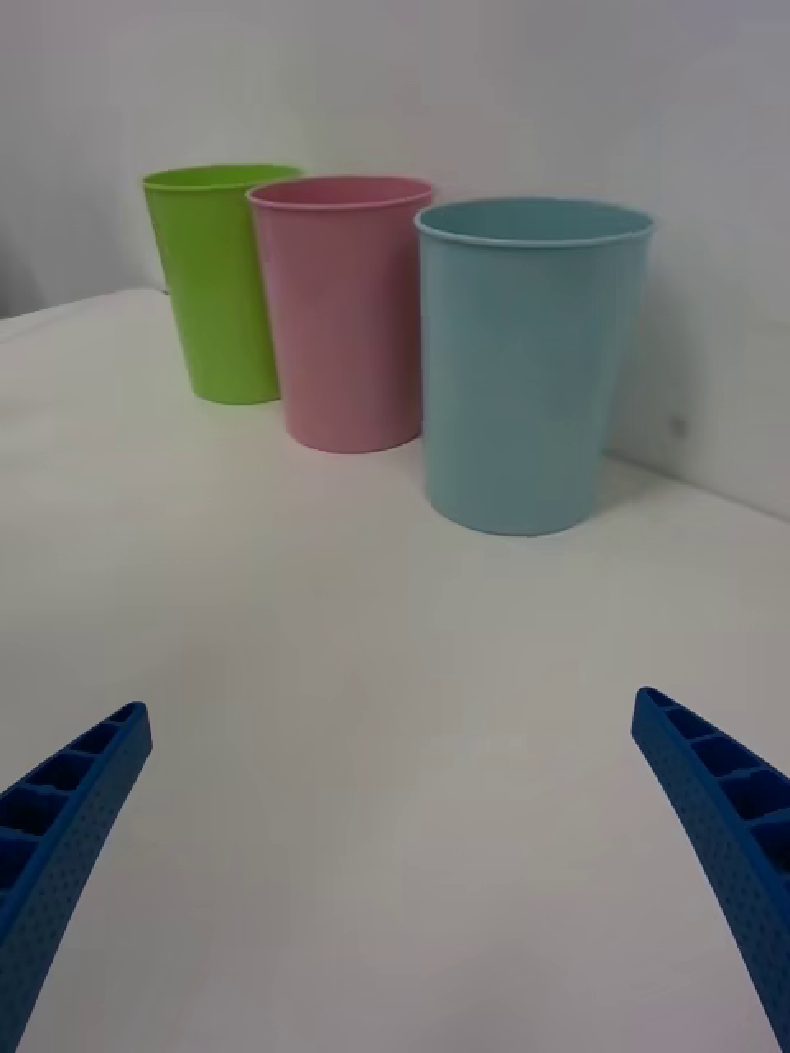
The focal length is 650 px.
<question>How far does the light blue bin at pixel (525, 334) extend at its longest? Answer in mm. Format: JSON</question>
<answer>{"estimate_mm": 266}</answer>
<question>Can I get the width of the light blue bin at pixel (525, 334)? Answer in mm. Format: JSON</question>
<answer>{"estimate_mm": 138}</answer>
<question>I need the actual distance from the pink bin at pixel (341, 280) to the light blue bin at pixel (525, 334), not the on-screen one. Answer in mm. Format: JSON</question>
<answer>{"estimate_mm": 187}</answer>
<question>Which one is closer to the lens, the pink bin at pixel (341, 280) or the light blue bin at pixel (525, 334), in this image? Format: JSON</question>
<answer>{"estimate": "light blue bin"}</answer>
